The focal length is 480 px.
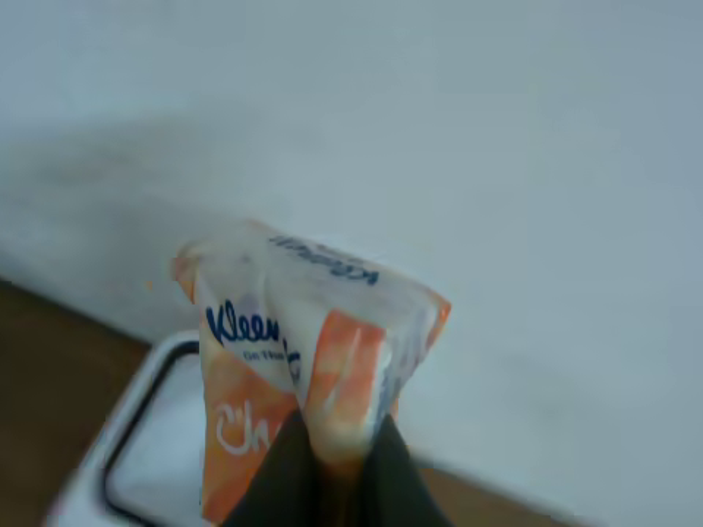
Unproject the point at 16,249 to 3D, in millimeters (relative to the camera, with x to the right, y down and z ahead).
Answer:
(-229, -10, 316)

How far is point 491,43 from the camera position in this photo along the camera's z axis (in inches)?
6.57

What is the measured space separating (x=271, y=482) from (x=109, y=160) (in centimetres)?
22.9

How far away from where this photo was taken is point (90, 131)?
0.234 m

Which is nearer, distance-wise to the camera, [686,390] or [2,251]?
[686,390]

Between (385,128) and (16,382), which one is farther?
(16,382)

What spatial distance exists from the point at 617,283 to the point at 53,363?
0.330 m

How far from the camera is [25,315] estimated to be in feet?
1.046

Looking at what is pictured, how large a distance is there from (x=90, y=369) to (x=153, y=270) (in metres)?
0.084

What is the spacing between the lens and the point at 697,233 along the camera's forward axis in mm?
192

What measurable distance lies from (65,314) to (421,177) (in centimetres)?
27.3

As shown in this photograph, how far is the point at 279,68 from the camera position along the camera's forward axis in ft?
0.622

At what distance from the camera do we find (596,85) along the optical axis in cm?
16.8

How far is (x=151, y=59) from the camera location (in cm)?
20.0

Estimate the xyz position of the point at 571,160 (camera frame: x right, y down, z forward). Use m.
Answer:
(0.085, -0.040, 0.186)

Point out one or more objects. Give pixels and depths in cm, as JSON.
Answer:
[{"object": "Kleenex tissue pack", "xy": [303, 359], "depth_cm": 7.6}]

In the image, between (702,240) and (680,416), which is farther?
(680,416)

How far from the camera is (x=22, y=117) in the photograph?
0.239m
